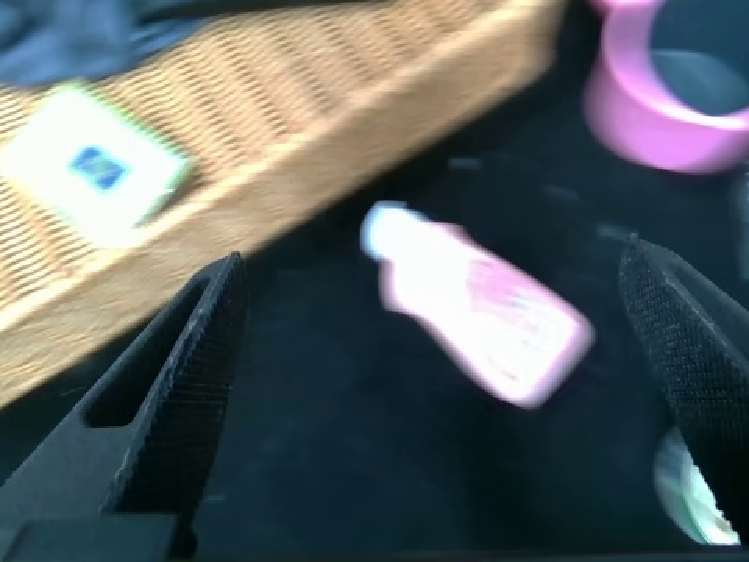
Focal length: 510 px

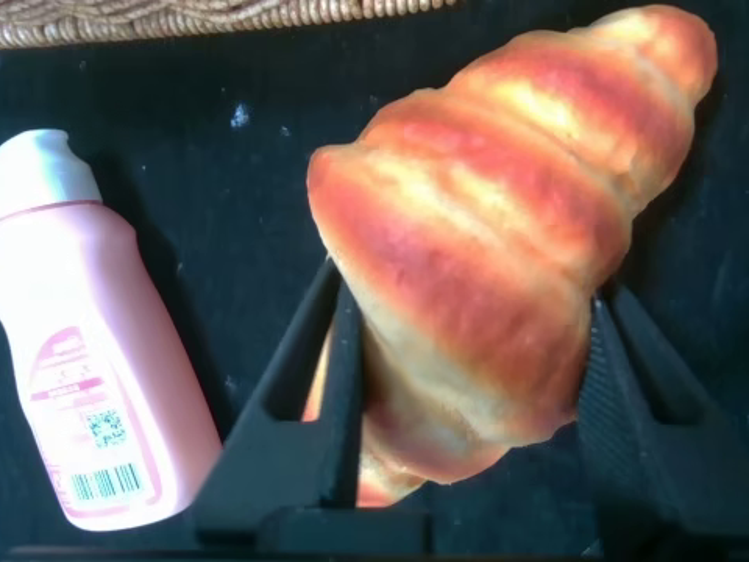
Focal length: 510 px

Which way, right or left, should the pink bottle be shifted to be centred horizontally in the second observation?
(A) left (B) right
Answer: B
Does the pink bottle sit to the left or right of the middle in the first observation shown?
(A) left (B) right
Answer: B
